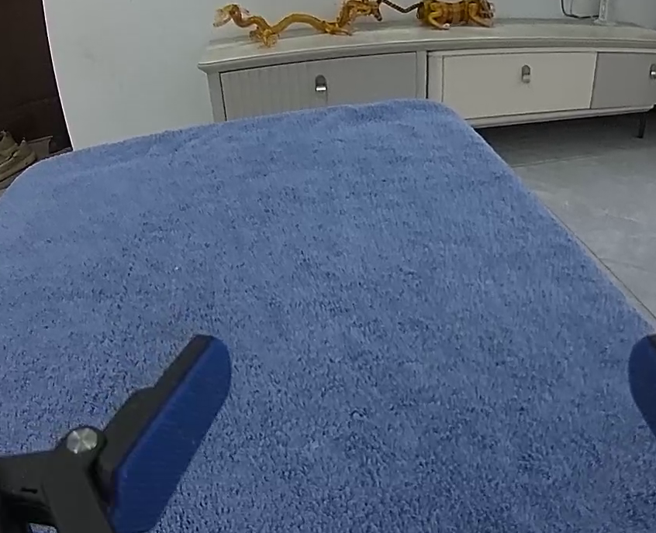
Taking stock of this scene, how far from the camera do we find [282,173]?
0.458 meters

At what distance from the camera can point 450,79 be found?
1.285 metres

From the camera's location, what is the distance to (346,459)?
0.221 meters

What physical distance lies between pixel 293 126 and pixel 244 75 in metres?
0.769

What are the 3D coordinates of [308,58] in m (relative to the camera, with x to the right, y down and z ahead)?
(-0.069, -0.553, 1.199)

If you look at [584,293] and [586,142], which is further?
[586,142]

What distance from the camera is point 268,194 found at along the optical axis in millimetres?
431

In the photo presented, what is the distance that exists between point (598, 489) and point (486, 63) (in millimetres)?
1344

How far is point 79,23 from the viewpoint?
129.1 cm

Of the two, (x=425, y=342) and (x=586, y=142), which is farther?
(x=586, y=142)

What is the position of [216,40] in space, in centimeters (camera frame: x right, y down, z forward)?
(-38.6, -69.8, 137.9)

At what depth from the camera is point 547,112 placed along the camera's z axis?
4.560 ft

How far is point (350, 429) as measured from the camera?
0.771ft

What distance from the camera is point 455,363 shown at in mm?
258

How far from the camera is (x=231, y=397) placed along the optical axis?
10.23 inches

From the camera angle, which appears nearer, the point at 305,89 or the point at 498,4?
the point at 305,89

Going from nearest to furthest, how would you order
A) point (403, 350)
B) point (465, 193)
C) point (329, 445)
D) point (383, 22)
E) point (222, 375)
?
point (222, 375) < point (329, 445) < point (403, 350) < point (465, 193) < point (383, 22)

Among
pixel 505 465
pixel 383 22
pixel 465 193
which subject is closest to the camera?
pixel 505 465

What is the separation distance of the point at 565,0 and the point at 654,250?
105.9cm

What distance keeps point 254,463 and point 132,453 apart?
160 millimetres

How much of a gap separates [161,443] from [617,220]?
51.88 inches

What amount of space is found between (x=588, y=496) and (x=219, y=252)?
30.1 centimetres

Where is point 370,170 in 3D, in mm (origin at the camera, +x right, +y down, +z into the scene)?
(40, -92, 447)
